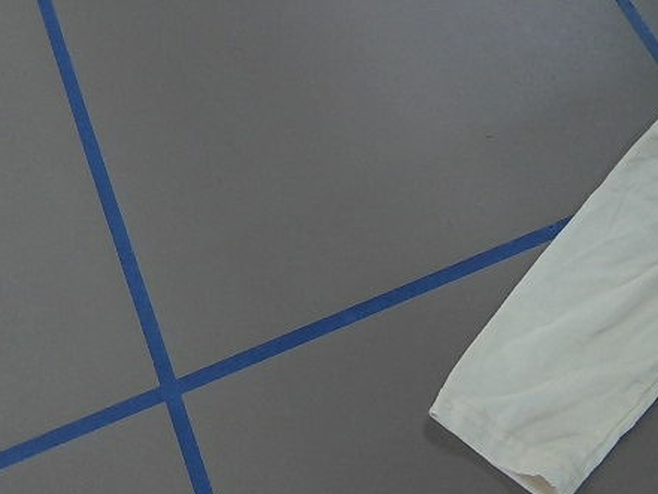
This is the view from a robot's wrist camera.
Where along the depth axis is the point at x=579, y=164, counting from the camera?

46.7 cm

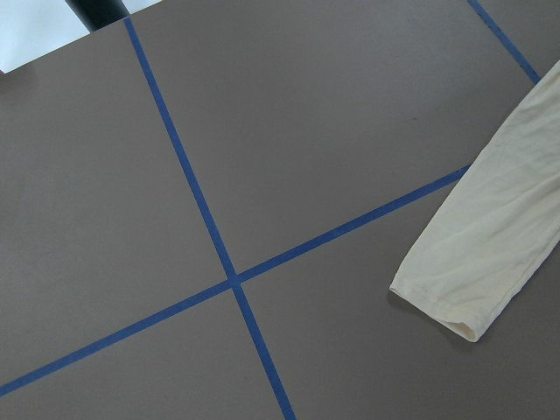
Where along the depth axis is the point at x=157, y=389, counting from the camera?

40.2 cm

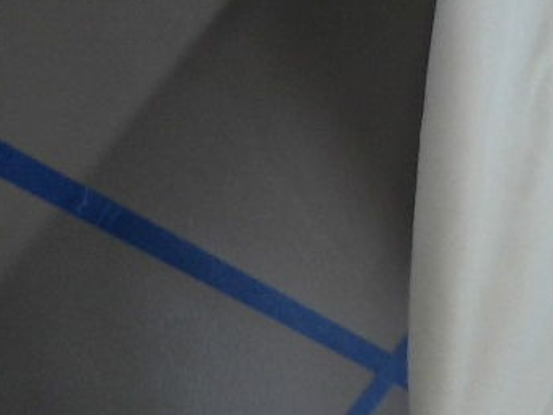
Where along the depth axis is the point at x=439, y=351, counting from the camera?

16.5 cm

